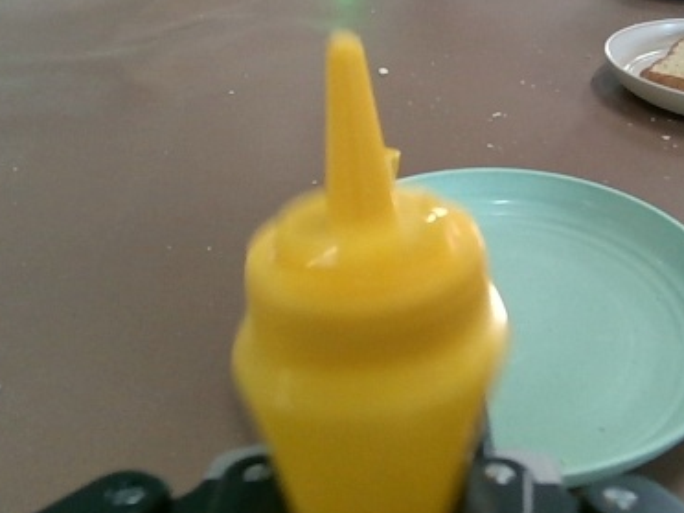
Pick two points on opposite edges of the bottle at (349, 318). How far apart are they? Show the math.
Physical span: about 4.1 cm
Endpoints: (244, 288), (499, 361)
Span in pixels = sqrt((499 - 244)^2 + (361 - 288)^2) = 265 px
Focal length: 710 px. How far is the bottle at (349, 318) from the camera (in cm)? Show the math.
Depth = focal length * physical span / span in pixels = 710 * 4.1 / 265 = 11.0 cm
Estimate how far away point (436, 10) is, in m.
0.756
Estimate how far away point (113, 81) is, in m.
0.578
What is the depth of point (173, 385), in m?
0.285
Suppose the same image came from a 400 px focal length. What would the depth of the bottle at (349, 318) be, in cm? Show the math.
Depth = focal length * physical span / span in pixels = 400 * 4.1 / 265 = 6.2 cm
